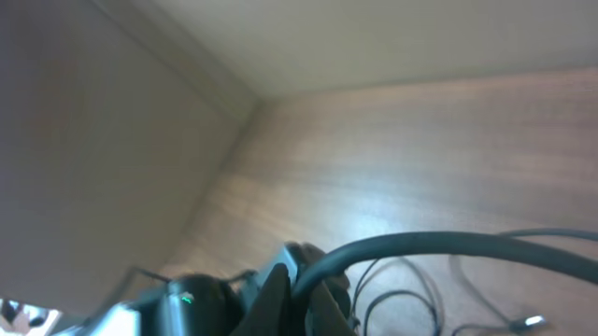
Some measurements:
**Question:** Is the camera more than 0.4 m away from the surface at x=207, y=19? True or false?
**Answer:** true

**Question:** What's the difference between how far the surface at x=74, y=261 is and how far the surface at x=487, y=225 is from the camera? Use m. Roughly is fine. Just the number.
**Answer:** 0.36

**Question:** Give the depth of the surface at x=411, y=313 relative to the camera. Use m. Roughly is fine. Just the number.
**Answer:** 0.39

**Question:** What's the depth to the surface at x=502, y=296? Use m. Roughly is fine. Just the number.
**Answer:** 0.34

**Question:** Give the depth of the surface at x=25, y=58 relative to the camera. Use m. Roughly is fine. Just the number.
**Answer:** 0.66

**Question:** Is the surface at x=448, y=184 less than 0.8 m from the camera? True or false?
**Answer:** true

